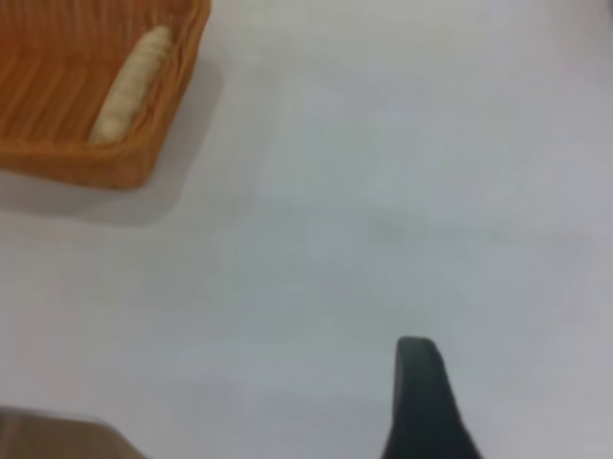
Would you say point column 363, row 418 lies more than 60 cm from where the camera is? Return a boolean.
false

Let me know the depth of point column 278, row 128. Tell me briefly.
54.5 cm or so.

Estimate the distance that separates the basket seen at column 144, row 158 and point column 557, row 39. Tell me briefly.
Straight line: 45.3 cm.

Tell me the distance between point column 363, row 418 and the bread seen at column 129, row 86. Tell me briefly.
Estimated: 31.7 cm.

